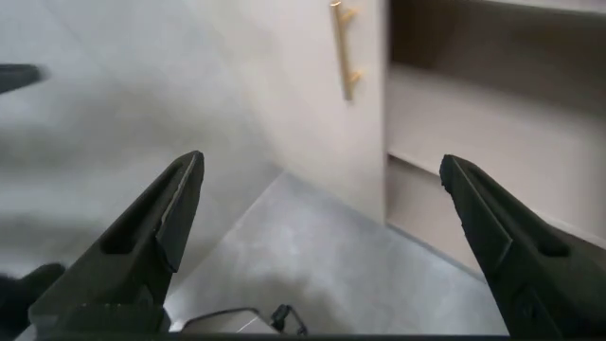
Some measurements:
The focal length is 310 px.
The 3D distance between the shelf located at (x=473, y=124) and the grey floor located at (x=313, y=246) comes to 54.9 centimetres.
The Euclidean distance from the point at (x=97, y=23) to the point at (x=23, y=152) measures 25.1 centimetres.
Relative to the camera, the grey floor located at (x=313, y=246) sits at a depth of 92.1 centimetres.
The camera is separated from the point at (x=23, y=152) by 51.6 centimetres.
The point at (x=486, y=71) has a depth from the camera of 64.3 centimetres.
